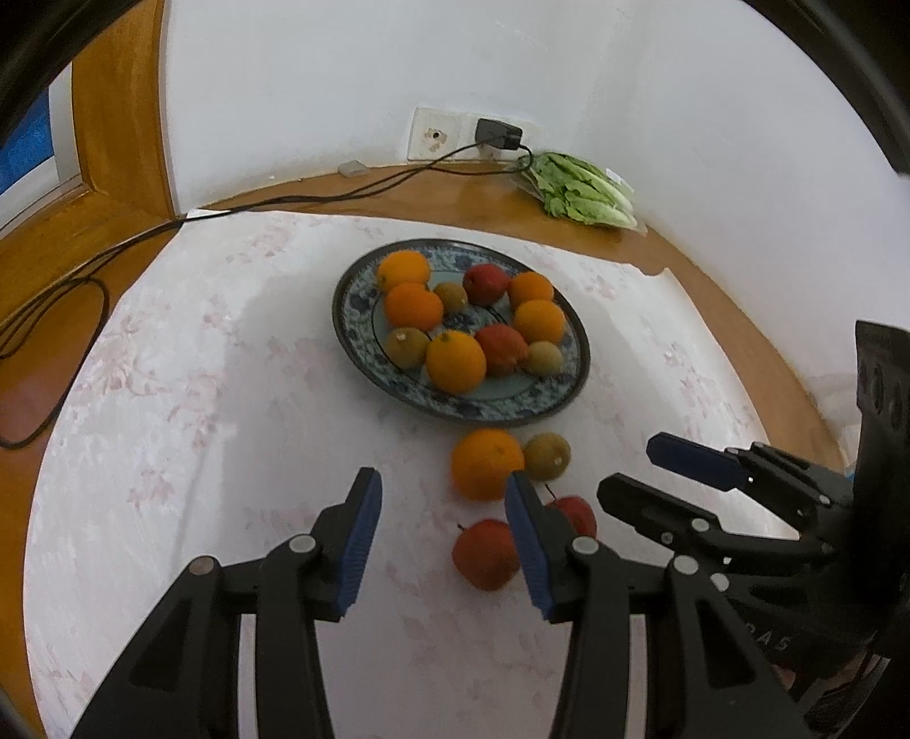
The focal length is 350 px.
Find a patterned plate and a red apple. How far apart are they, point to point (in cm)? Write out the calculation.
Patterned plate: pixel (519, 398), depth: about 20.5 cm
Red apple: pixel (484, 283), depth: about 23.4 cm
Gap in the image plane: about 8.1 cm
Depth gap = 23.4 - 20.5 = 2.9 cm
Distance = sqrt(gap in the image plane^2 + depth gap^2) = sqrt(8.1^2 + 2.9^2) = 8.6 cm
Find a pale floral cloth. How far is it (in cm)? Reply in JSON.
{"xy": [216, 416], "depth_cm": 16.1}
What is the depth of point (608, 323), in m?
0.29
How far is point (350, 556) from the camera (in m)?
0.08
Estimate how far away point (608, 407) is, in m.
0.23
